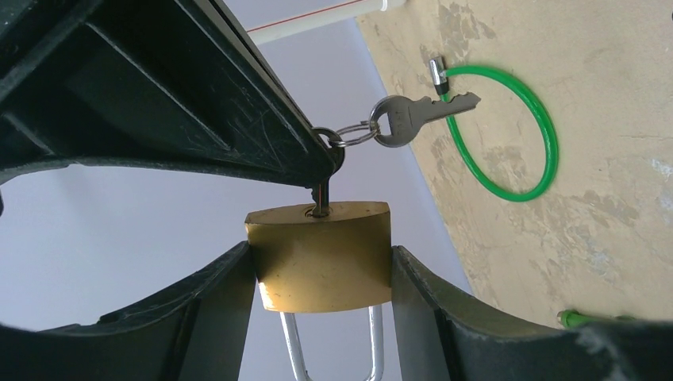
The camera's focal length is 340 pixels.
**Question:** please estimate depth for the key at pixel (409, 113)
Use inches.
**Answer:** 5.1 inches

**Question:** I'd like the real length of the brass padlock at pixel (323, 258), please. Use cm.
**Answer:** 5.3 centimetres

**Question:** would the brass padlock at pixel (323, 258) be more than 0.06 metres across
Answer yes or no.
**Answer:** No

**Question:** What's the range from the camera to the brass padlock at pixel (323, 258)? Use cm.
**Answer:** 12.6 centimetres

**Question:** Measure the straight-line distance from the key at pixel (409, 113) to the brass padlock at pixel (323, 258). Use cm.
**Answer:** 6.3 centimetres

